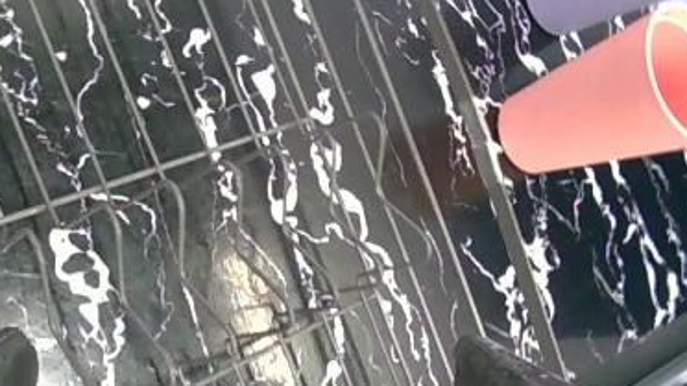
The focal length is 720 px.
jaw tip to the dish rack near (109, 124) distance = 26.2 cm
